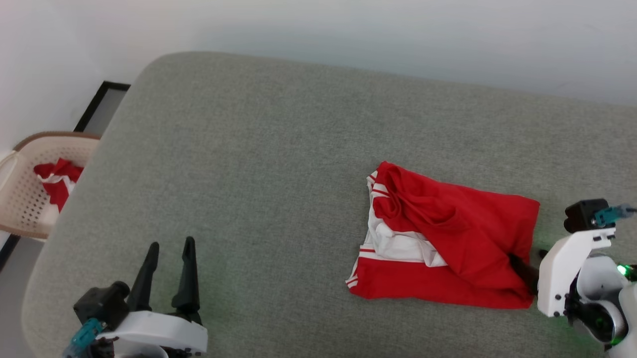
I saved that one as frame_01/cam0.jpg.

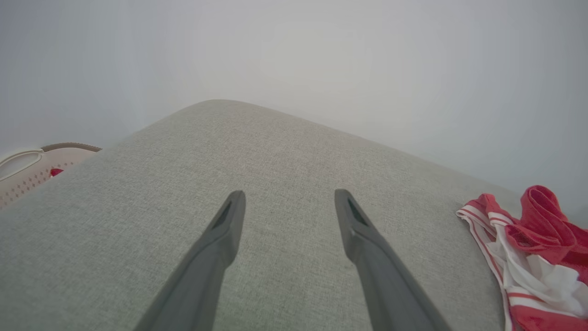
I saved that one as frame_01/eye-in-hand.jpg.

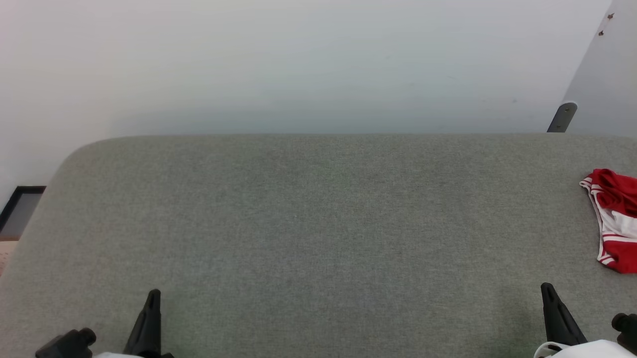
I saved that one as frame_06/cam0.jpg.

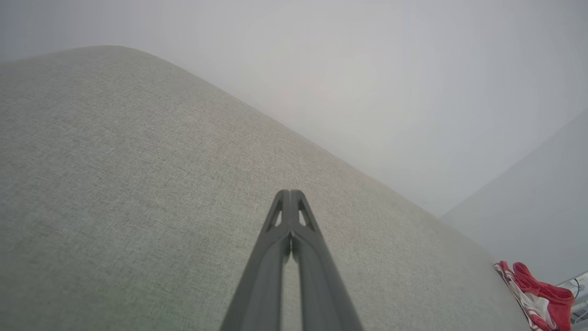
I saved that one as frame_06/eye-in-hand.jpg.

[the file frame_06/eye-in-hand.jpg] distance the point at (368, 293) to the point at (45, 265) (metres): 0.261
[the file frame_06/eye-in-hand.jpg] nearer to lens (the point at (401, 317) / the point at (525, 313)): point at (401, 317)
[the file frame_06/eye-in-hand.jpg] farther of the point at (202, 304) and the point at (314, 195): point at (314, 195)
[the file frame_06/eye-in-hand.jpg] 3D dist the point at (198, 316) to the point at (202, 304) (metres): 0.008
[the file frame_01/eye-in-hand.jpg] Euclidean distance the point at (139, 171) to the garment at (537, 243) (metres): 0.411
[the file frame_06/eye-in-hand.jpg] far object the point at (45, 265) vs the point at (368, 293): point at (368, 293)
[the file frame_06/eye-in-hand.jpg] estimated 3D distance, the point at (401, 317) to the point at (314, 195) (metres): 0.159
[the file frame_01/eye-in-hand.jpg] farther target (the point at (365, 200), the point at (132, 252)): point at (365, 200)
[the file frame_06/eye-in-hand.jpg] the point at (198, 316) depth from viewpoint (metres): 0.151
